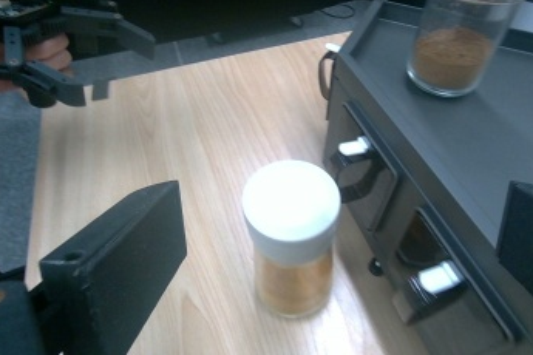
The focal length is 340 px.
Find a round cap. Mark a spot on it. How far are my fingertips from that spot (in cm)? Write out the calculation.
Where the fingertips would meet: pixel (336, 190), depth ≈ 11.2 cm
Round cap: pixel (291, 193), depth ≈ 26.1 cm
Forward = object depth − fingertip depth = 26.1 − 11.2 = 14.9 cm
Right of the fingertips ≈ -2.3 cm
Down from the fingertips ≈ 1.2 cm
Distance = √(forward² + right² + down²) = √(14.9² + (-2.3)² + 1.2²) = 15.1 cm
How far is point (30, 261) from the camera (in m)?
0.346
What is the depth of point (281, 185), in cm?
26.5
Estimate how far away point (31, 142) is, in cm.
144.0
